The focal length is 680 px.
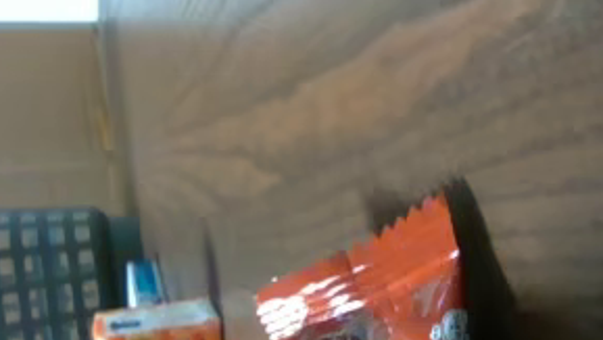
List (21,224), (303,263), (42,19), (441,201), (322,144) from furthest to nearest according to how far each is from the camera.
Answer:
(42,19) > (21,224) > (303,263) > (322,144) > (441,201)

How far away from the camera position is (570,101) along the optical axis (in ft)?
0.24

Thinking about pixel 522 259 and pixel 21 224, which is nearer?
pixel 522 259

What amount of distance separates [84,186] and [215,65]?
892mm

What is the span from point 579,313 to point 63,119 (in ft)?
3.59

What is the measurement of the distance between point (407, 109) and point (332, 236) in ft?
0.17

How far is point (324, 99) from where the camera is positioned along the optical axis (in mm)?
151

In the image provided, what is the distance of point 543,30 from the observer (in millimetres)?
76

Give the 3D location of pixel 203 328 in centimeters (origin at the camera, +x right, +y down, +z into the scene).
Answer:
(-4.2, 7.1, 31.6)

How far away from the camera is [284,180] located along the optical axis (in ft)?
0.62

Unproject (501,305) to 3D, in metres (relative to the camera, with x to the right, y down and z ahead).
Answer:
(0.028, 0.019, 0.092)

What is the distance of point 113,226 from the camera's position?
726 millimetres

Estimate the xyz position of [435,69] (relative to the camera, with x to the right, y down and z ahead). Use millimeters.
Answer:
(20, -15, 102)

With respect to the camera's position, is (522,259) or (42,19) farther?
(42,19)

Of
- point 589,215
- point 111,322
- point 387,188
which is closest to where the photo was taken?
point 589,215

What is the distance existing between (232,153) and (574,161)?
188mm

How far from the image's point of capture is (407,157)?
0.11 metres

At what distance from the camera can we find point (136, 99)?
1.900 ft

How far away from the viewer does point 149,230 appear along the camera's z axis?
59.9 centimetres

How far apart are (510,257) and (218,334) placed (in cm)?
24.8

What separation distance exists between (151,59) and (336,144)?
0.33m

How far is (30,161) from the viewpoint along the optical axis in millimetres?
1083

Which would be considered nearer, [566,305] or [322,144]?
[566,305]
